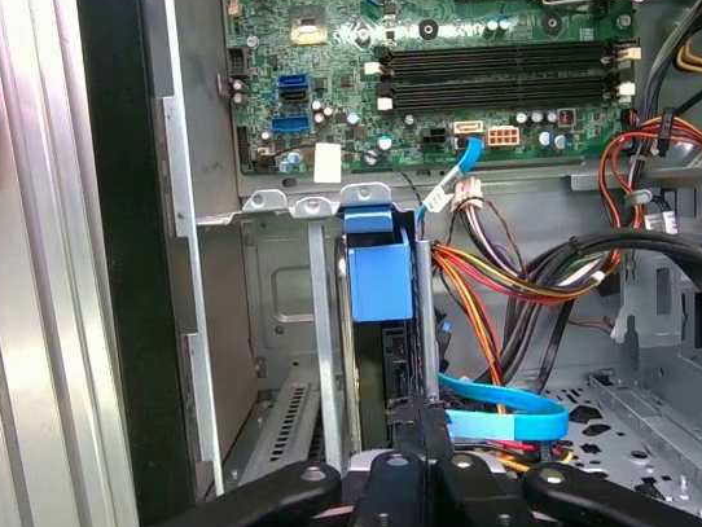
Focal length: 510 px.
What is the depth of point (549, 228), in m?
0.336
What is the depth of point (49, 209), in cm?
33.2
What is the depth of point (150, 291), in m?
0.161
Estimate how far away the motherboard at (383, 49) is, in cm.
29.9
